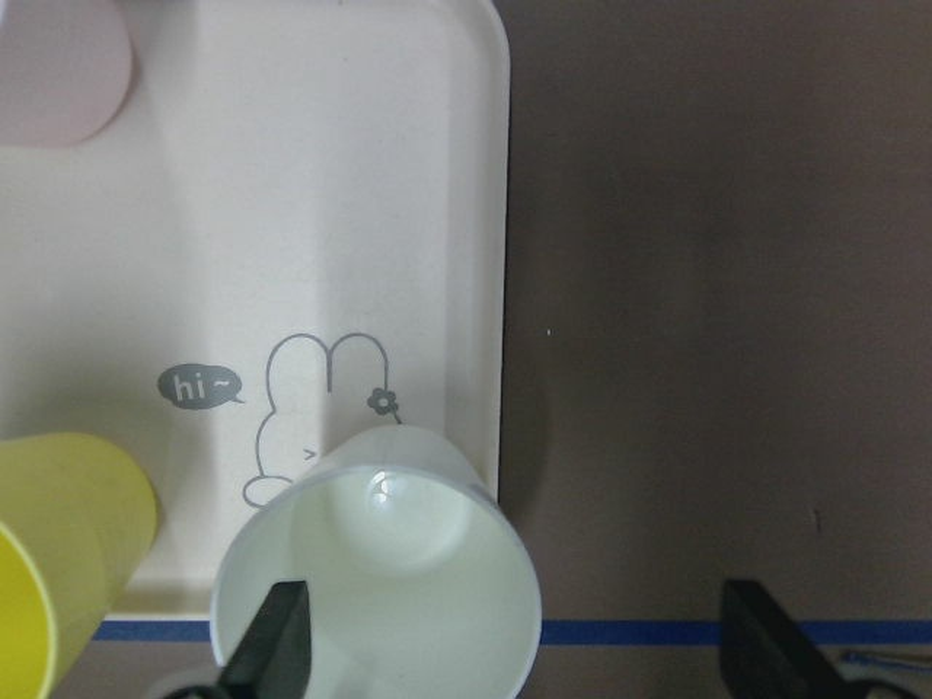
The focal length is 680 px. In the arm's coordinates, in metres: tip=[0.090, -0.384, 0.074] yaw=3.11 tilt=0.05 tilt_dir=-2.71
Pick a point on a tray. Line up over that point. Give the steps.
Tray: pixel (254, 275)
Spot straight below the gripper: (520, 589)
Gap right in the picture ≈ -0.081 m
Gap up in the picture ≈ 0.078 m
Picture right, in the arm's axes = (cos(yaw), sin(yaw)) = (cos(3.11), sin(3.11)) = (-1.000, 0.032)
Picture up, in the arm's axes = (-sin(yaw), cos(yaw)) = (-0.032, -1.000)
Move = gap right · picture right + gap up · picture up = -0.081 · (-1.000, 0.032) + 0.078 · (-0.032, -1.000) = (0.079, -0.081) m
Goal = tip + move = (0.090, -0.384) + (0.079, -0.081) = (0.169, -0.465) m
Length of the move = √(0.079² + (-0.081)²) = 0.113 m
Already lined up (within 0.02 m)? 0.113 ≥ 0.02, so no
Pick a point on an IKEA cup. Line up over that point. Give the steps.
IKEA cup: pixel (412, 561)
Spot straight below the gripper: (520, 589)
Gap right in the picture ≈ -0.030 m
Gap up in the picture ≈ -0.025 m (measured in the arm's xy plane; from this camera angle, the point appears above the landing spot)
Picture right, in the arm's axes = (cos(yaw), sin(yaw)) = (cos(3.11), sin(3.11)) = (-1.000, 0.032)
Picture up, in the arm's axes = (-sin(yaw), cos(yaw)) = (-0.032, -1.000)
Move = gap right · picture right + gap up · picture up = -0.030 · (-1.000, 0.032) + (-0.025) · (-0.032, -1.000) = (0.031, 0.024) m
Goal = tip + move = (0.090, -0.384) + (0.031, 0.024) = (0.121, -0.360) m
Length of the move = √(0.031² + 0.024²) = 0.039 m
Already lined up (within 0.02 m)? 0.039 ≥ 0.02, so no
